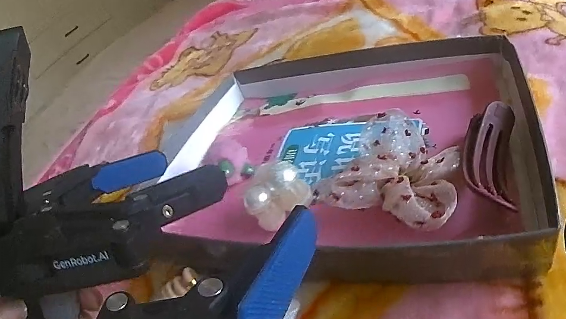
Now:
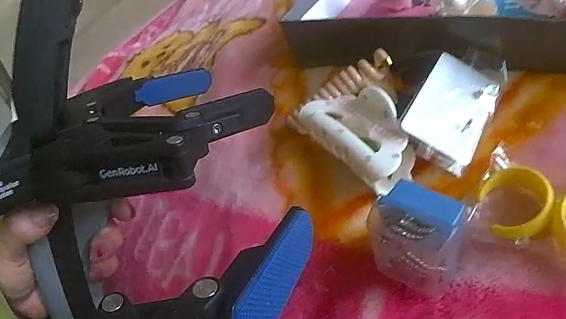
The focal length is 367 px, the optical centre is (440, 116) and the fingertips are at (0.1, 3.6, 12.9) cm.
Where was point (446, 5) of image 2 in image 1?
[249, 205]
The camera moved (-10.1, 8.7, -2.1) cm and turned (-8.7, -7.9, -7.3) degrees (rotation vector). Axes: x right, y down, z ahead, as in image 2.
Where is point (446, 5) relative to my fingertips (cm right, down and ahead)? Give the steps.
In image 1: (249, 205)
Lens distortion: too large to triangulate
Depth: about 24.8 cm
Right of the camera: about 0.4 cm
Down from the camera: about -7.8 cm
From the fingertips = (right, down, depth) - fingertips = (0.4, -7.8, 24.8) - (0.1, 3.6, 12.9) = (0.3, -11.4, 11.9) cm
Would closing now pinch that exact spot? no
